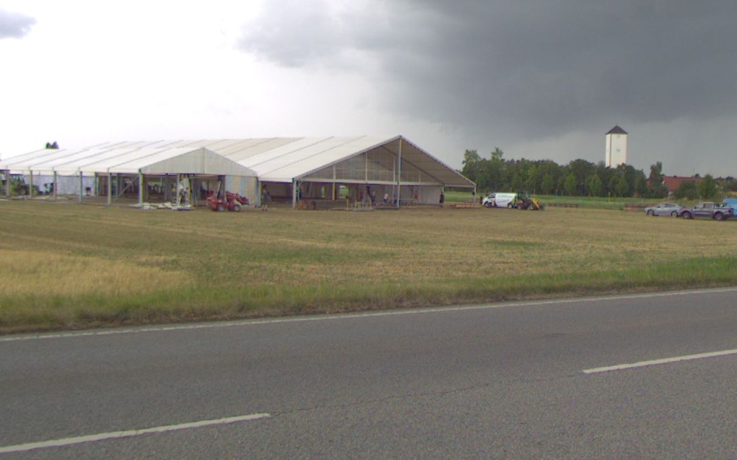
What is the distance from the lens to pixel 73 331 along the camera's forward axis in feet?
26.9

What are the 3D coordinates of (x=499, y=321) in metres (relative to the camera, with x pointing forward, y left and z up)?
(8.92, -1.62, -1.09)

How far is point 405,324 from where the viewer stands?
28.8ft

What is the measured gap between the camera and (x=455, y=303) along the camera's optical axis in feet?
34.2

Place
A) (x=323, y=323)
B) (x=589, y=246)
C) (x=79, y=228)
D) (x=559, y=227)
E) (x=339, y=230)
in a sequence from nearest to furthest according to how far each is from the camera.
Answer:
(x=323, y=323) < (x=589, y=246) < (x=79, y=228) < (x=339, y=230) < (x=559, y=227)

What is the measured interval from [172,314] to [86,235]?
23173 mm

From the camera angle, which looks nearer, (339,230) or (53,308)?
(53,308)

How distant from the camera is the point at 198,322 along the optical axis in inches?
346

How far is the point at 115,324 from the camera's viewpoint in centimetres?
864

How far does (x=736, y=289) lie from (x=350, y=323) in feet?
24.9

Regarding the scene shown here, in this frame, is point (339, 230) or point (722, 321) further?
point (339, 230)

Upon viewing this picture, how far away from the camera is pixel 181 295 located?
9.89 metres

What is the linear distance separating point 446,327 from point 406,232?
2981cm

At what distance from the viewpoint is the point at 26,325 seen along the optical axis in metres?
8.39

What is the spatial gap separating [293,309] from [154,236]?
72.6ft

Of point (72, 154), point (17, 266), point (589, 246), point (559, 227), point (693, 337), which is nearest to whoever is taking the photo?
point (693, 337)

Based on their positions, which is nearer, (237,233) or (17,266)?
(17,266)

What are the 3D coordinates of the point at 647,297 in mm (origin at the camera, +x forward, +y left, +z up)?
(11227, -4416, -1029)

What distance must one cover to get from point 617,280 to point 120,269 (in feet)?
30.6

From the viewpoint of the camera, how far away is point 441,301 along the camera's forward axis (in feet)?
35.1

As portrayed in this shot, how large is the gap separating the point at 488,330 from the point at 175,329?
11.6 feet

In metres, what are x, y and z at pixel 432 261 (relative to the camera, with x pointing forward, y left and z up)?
(22.06, -1.95, -0.92)

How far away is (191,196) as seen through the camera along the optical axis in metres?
67.2
